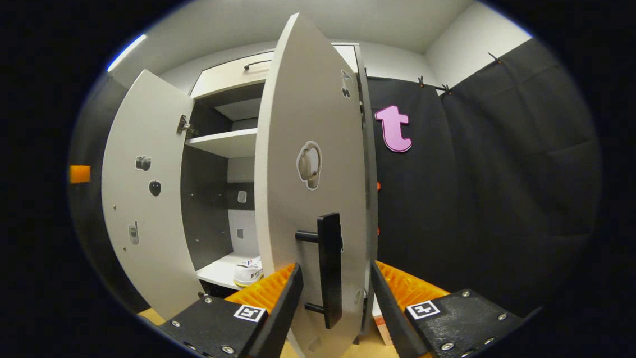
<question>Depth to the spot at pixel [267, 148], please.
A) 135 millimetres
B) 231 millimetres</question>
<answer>A</answer>
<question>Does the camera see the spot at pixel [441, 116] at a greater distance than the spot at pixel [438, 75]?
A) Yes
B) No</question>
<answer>B</answer>
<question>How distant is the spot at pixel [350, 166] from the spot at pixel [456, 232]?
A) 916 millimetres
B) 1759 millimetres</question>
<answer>A</answer>
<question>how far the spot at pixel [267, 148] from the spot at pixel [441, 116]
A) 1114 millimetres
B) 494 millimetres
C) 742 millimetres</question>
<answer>A</answer>
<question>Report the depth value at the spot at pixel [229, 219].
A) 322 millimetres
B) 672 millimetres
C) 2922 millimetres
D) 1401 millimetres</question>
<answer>B</answer>
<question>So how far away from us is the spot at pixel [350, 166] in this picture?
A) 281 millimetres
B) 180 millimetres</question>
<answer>A</answer>
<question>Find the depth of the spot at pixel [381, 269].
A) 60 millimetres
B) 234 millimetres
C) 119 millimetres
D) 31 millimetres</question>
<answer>C</answer>
